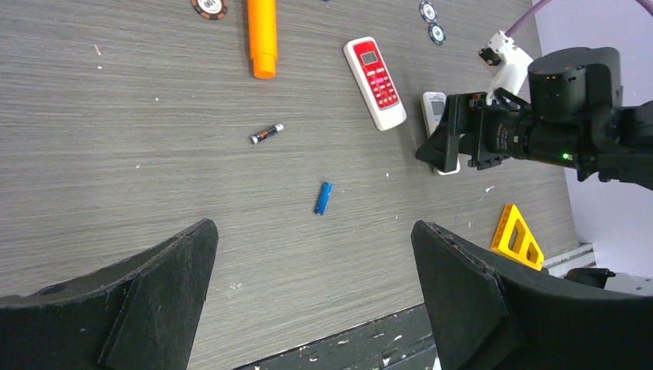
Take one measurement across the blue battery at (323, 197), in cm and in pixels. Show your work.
Physical span ≈ 4.2 cm
Edges: (318, 214), (328, 183)
Apparent span = √((328 − 318)² + (214 − 183)²) = 33 px
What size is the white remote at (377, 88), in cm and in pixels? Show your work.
Physical span ≈ 13.3 cm
Edges: (356, 39), (394, 126)
Apparent span = √((394 − 356)² + (126 − 39)²) = 95 px
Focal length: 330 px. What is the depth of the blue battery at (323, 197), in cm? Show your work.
Depth = focal length × physical span ÷ apparent span = 330 × 4.2 ÷ 33 = 42.0 cm
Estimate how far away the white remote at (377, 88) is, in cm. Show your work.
Depth = focal length × physical span ÷ apparent span = 330 × 13.3 ÷ 95 = 46.2 cm
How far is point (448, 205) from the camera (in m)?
0.537
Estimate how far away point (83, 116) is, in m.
0.308
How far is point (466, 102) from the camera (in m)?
0.409
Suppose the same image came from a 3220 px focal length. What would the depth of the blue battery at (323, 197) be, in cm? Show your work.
Depth = focal length × physical span ÷ apparent span = 3220 × 4.2 ÷ 33 = 409.8 cm
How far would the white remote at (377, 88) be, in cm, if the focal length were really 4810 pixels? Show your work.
Depth = focal length × physical span ÷ apparent span = 4810 × 13.3 ÷ 95 = 673.4 cm
